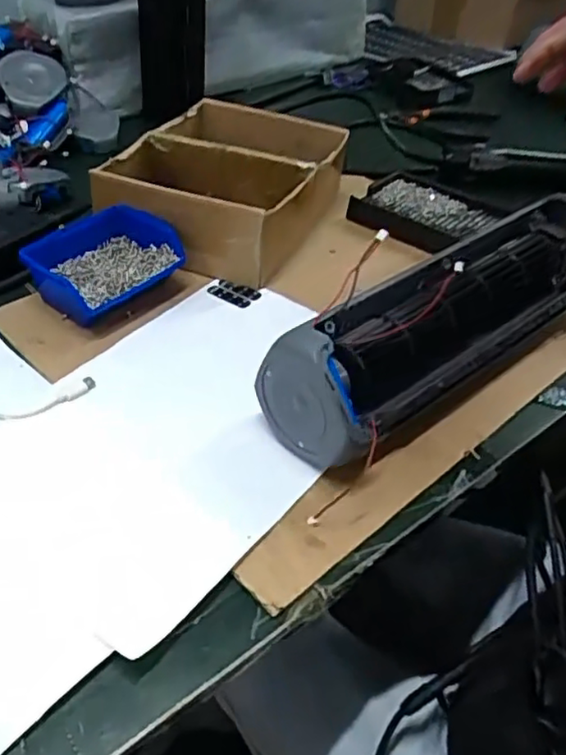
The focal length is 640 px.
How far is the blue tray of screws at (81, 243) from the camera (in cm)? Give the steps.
Endpoints: (42, 299), (172, 225)
Actual span ≈ 12.2 cm
Apparent span = √((172 − 42)² + (299 − 225)²) = 150 px
Distance = focal length × actual span ÷ apparent span = 640 × 12.2 ÷ 150 = 52.1 cm
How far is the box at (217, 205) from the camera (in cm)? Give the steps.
Endpoints: (95, 167), (323, 219)
Actual span ≈ 22.6 cm
Apparent span = √((323 − 95)² + (219 − 167)²) = 234 px
Distance = focal length × actual span ÷ apparent span = 640 × 22.6 ÷ 234 = 61.8 cm
